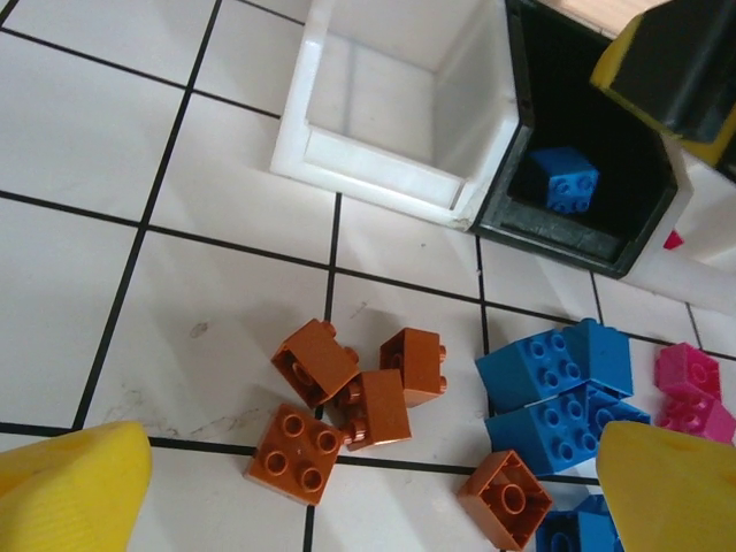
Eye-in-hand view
Input: If we only count the gripper's forward direction, how far is the orange-brown brick at <294, 459> from the fingertips?
Output: Projected onto the approach axis, the distance from the fingertips to the orange-brown brick at <294, 459> comes to 6.6 centimeters.
Input: to point at the orange-brown brick at <294, 459> how must the gripper move in left right and up down
Output: The end effector points straight at the orange-brown brick at <294, 459> after shifting 3.1 centimeters to the left and 7.8 centimeters down.
Input: From the fingertips, how far forward (along the gripper axis) is the blue lego at <533, 368>?
Output: In the gripper's forward direction, the gap from the tips to the blue lego at <533, 368> measures 11.8 centimeters.
Input: Find: distance between gripper tips and the orange-brown lego at <504, 499>.
Output: Measured at the fingertips, my distance to the orange-brown lego at <504, 499> is 16.1 centimeters.
Input: lateral delta fingertips to the blue lego at <533, 368>
Output: Taken left-right from the claw, the blue lego at <533, 368> is located 8.3 centimeters to the right.
